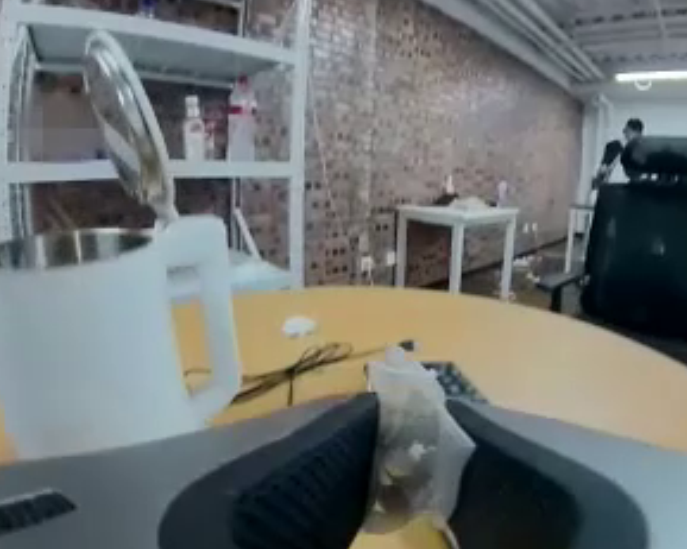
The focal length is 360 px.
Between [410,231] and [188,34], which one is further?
[410,231]

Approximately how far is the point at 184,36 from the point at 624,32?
4.289 metres

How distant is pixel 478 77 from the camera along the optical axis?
106.39 inches

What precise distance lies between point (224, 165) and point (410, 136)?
1651 millimetres

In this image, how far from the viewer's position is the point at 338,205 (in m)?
2.197

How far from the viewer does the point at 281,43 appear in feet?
5.582

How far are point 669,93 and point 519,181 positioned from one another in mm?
2620

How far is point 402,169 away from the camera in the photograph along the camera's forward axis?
2.441 m

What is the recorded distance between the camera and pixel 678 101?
3.091 metres

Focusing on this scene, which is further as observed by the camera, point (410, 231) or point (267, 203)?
point (410, 231)

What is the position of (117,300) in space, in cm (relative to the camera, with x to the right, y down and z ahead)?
(-14.3, 1.9, 21.9)

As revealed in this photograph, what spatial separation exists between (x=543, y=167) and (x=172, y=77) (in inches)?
157.90

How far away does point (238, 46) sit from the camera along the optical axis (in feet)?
3.420

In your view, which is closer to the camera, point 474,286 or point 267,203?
point 267,203

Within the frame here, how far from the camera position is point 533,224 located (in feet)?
12.736

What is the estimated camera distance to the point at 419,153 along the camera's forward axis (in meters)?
2.499

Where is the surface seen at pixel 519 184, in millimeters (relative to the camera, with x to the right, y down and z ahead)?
(1894, -963, 3497)
